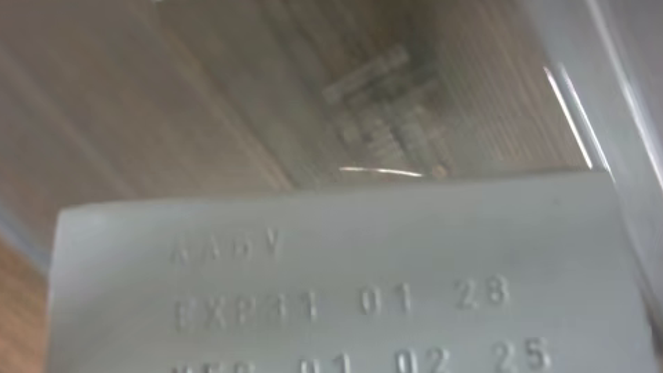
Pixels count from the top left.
Is the spot at pixel (20,253) out past 50 centimetres from the camera?
Answer:
no
Can you see whether the spot at pixel (33,347) or the spot at pixel (625,61) is farther from the camera?
Answer:
the spot at pixel (33,347)
Taking the spot at pixel (406,265) as the closer one, how much farther is the spot at pixel (261,122)? Give it in centimetres.
Answer:
approx. 12.5 centimetres
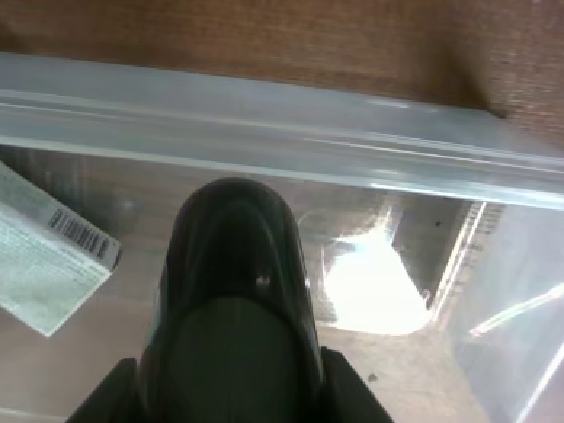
Is the spot at pixel (207,37) out past 7 centimetres from the camera?
Answer:
yes
Can you see whether the spot at pixel (69,130) or the spot at pixel (180,23) is farther from the camera?
Answer:
the spot at pixel (180,23)
Taking the spot at pixel (269,340) as the closer one, how much farther is the spot at pixel (249,73)? Give it in centimetres.
Answer:
approx. 9.9 centimetres
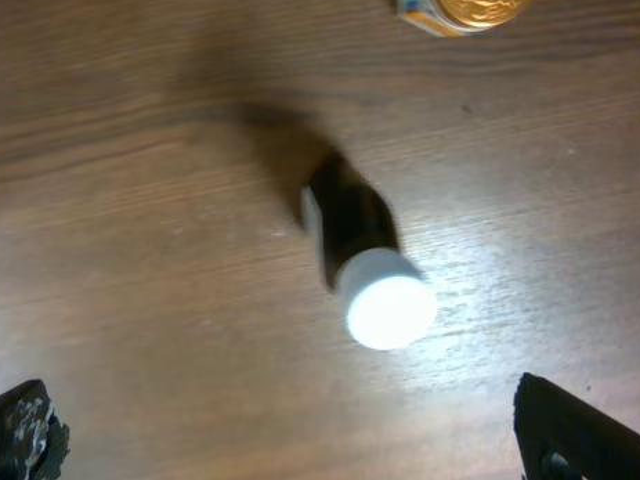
Is the spot at pixel (205,155) out past 10 centimetres from the camera?
Answer:
yes
Can you see whether the spot at pixel (332,168) or the spot at pixel (469,415) is farther from the camera?
Answer:
the spot at pixel (469,415)
